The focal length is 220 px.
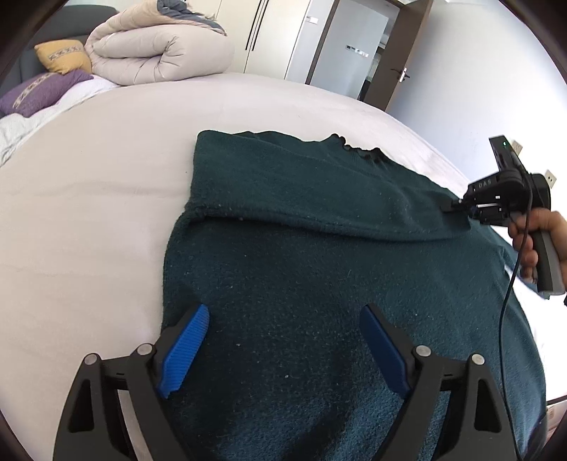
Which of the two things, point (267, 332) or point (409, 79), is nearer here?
point (267, 332)

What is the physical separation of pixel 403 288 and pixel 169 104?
61.8cm

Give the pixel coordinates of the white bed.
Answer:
(88, 199)

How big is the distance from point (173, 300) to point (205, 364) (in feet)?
0.147

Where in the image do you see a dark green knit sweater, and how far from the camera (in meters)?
(301, 270), 0.155 meters

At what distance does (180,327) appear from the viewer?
0.278 feet

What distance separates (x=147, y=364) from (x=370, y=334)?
99mm

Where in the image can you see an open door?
(386, 64)

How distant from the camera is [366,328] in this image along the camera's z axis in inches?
4.00

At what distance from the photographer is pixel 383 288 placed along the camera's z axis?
0.528ft

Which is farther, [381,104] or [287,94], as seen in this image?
[381,104]

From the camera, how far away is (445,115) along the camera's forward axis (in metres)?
1.182

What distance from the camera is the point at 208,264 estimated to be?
141 mm

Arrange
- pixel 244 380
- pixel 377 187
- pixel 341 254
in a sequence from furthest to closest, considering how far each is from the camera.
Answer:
1. pixel 377 187
2. pixel 341 254
3. pixel 244 380

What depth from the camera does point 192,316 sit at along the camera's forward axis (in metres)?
0.095

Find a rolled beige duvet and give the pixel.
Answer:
[159,46]

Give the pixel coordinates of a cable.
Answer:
[510,284]

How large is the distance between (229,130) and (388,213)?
0.299 m

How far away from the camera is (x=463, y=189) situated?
0.491m

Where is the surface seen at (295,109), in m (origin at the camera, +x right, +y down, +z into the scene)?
(0.035, -0.396, 0.542)

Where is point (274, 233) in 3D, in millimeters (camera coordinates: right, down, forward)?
(-8, -10, 170)

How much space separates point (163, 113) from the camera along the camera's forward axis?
360mm
